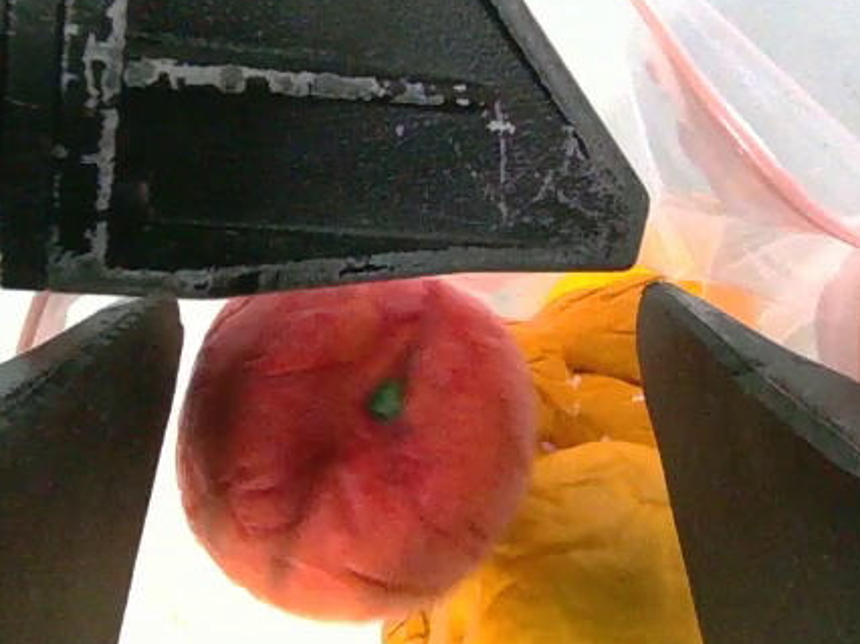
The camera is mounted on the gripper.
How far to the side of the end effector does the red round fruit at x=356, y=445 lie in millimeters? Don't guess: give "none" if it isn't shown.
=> 8 left
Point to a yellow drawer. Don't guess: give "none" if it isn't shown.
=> none
